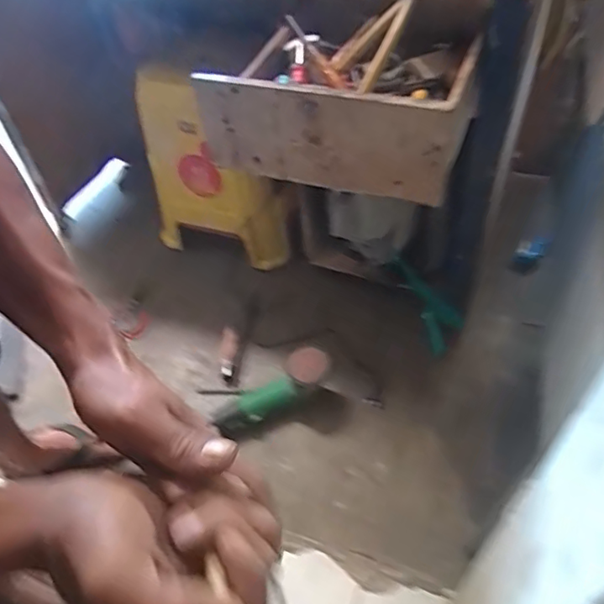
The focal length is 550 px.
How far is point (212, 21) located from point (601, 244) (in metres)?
0.958

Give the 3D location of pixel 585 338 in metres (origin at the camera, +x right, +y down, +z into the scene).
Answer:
(0.561, 0.073, 1.071)

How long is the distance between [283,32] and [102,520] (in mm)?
834

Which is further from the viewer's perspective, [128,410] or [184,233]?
[184,233]

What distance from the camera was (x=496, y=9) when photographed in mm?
751

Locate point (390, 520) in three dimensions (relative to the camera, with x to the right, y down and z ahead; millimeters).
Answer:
(167, 411, 1038)

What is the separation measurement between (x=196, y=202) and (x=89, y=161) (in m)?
0.560

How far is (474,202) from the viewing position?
1.027 metres

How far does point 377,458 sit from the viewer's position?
3.621 ft

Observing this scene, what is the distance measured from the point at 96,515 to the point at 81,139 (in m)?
1.612

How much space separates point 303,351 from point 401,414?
0.798ft

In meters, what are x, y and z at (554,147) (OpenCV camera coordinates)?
(0.720, -0.440, 1.543)

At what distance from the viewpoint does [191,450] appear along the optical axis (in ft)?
0.948

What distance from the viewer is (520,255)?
137.9 centimetres

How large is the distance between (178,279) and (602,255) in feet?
3.266

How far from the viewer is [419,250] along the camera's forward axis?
117.2 cm

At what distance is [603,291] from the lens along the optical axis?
1.015 meters

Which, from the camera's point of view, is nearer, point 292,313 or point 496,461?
point 496,461

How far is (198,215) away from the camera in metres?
1.344

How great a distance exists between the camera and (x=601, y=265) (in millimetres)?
1018

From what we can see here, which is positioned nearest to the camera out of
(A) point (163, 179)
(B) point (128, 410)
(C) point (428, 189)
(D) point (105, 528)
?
(D) point (105, 528)

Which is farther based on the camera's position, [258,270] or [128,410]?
[258,270]

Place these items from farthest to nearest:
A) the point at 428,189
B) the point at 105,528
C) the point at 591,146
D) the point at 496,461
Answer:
1. the point at 591,146
2. the point at 496,461
3. the point at 428,189
4. the point at 105,528
